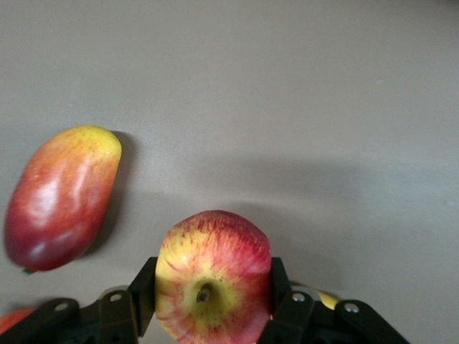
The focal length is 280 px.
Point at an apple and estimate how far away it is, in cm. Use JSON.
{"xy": [212, 288], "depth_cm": 13.7}
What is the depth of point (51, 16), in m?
0.242
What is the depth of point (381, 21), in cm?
25.0
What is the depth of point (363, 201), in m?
0.251
